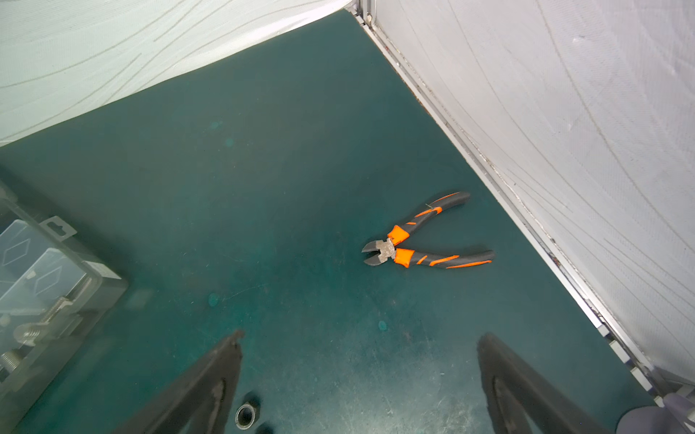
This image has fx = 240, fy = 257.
Of point (x=280, y=32) and point (x=543, y=272), the one nearer the lens is point (x=543, y=272).
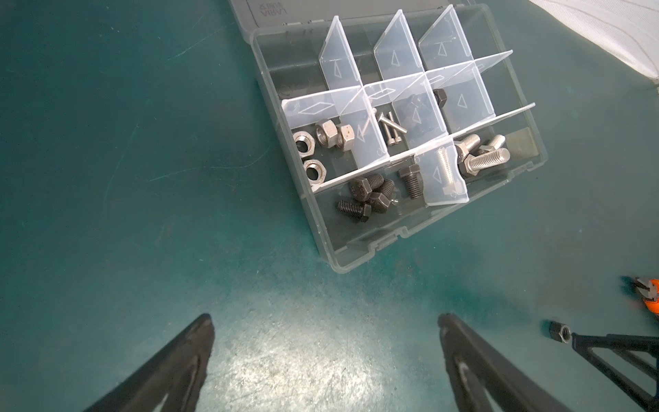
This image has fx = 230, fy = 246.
Of point (x=77, y=119) and point (x=483, y=365), the one nearer the lens is point (x=483, y=365).
